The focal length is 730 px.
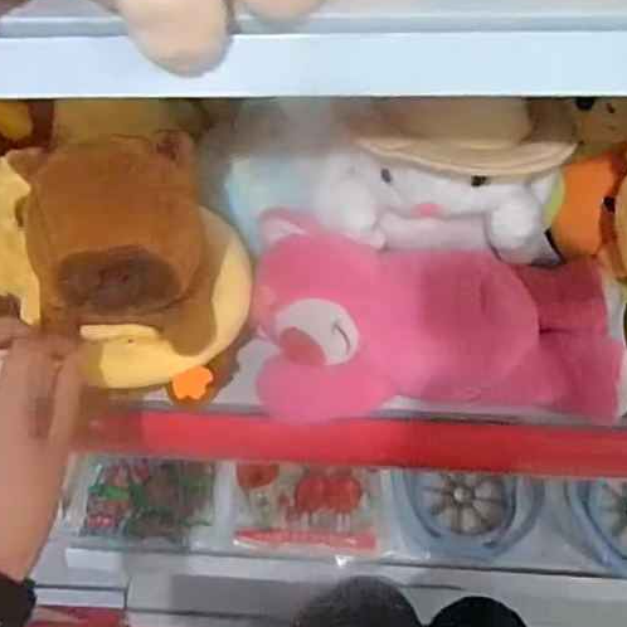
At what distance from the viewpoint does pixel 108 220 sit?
0.413 meters

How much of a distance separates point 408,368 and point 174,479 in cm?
42.3

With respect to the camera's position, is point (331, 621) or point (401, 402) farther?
point (331, 621)

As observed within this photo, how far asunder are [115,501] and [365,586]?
295mm

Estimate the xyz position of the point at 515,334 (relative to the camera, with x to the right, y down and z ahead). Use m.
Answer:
(0.145, 0.015, 0.530)

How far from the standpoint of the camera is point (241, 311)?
20.43 inches

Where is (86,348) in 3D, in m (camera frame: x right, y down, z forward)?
(-0.152, 0.023, 0.487)

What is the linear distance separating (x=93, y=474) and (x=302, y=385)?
42.9cm

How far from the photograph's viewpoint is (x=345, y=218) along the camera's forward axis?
531 millimetres

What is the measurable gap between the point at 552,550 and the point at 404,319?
424mm

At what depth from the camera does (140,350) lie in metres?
0.501

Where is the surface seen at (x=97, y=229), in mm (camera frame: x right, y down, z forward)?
(-122, -47, 412)

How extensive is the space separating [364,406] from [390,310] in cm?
7.1

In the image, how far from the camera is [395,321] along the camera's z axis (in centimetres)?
52.5

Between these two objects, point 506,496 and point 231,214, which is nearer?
point 231,214

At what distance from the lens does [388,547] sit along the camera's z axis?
2.638ft

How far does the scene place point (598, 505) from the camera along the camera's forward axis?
83.0 centimetres

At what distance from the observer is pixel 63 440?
43.5cm

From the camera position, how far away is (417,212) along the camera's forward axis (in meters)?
0.514

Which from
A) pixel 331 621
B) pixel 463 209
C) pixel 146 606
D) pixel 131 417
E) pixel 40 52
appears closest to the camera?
pixel 40 52

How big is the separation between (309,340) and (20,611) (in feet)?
0.794

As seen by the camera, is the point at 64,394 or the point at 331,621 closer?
the point at 64,394

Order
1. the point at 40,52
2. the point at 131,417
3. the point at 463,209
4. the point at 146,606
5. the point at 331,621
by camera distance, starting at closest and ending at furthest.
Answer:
the point at 40,52 < the point at 463,209 < the point at 131,417 < the point at 331,621 < the point at 146,606
